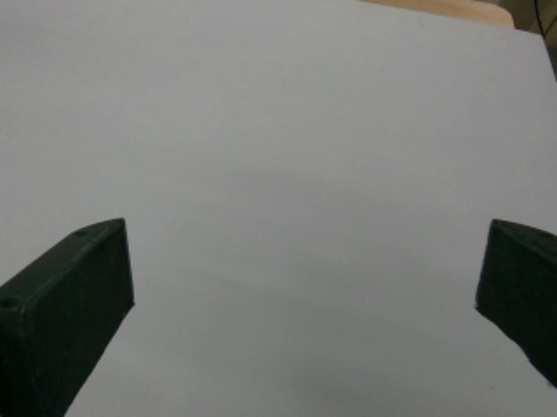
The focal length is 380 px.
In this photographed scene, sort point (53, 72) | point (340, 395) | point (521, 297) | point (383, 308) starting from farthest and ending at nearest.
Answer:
1. point (53, 72)
2. point (383, 308)
3. point (340, 395)
4. point (521, 297)

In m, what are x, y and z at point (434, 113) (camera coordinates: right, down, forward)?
(0.098, -0.060, 0.239)

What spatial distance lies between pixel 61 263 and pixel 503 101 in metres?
0.275

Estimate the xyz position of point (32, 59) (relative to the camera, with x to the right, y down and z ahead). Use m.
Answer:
(-0.170, -0.103, 0.256)

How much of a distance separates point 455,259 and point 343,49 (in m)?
0.181

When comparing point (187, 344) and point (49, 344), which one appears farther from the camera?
point (187, 344)

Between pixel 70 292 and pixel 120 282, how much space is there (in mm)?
18

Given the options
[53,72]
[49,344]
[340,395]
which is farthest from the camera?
[53,72]

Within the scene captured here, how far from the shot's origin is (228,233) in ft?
0.577

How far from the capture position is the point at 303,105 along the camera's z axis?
238 mm

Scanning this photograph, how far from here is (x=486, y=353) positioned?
148 mm

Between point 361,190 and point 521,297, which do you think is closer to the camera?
point 521,297

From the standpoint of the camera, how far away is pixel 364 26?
0.996ft

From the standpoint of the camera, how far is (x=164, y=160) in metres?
0.202

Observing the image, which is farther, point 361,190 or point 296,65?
point 296,65

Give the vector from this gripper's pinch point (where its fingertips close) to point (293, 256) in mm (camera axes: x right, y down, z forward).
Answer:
(0, 15, 58)

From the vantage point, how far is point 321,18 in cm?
31.0

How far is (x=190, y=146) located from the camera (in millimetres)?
210

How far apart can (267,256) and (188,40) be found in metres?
0.192

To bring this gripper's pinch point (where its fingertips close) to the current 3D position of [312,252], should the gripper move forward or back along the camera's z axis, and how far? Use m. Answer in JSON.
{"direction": "forward", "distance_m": 0.060}

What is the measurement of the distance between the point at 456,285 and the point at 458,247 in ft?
0.068

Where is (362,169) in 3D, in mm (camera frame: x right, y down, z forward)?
(46, -21, 206)

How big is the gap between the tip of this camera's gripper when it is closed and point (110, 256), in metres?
0.054

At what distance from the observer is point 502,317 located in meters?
0.088

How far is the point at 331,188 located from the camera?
19.6 cm

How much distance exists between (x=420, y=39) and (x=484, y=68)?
54 millimetres

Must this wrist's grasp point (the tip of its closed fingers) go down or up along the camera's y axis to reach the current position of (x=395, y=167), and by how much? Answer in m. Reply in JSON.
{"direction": "up", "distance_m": 0.029}
